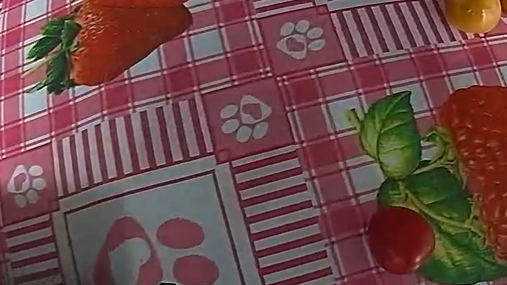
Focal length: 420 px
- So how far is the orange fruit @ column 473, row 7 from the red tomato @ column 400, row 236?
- 9.9 centimeters.
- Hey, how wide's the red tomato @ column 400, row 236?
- 2.3 centimeters.
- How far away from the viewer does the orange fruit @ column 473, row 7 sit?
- 15.7 centimeters.
